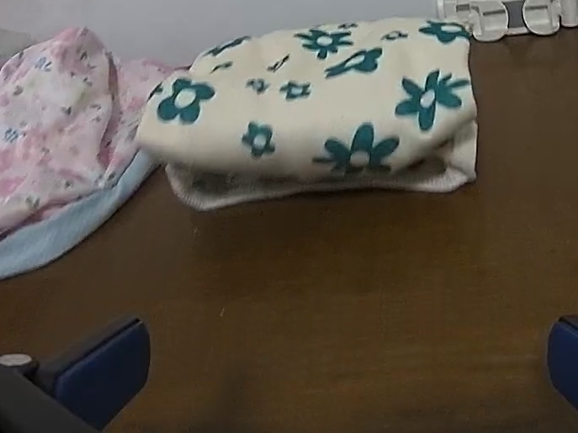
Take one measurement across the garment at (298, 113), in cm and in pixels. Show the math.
Real size: about 14.9 cm
Edges: (141, 125), (474, 101)
Apparent size = sqrt((474 - 141)^2 + (125 - 101)^2) = 334 px
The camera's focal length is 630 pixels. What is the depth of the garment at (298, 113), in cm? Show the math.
Depth = focal length * real size / apparent size = 630 * 14.9 / 334 = 28.1 cm
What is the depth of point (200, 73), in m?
0.304
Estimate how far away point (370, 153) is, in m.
0.271
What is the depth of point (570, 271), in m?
0.235
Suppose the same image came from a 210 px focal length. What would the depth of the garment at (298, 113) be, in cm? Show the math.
Depth = focal length * real size / apparent size = 210 * 14.9 / 334 = 9.4 cm
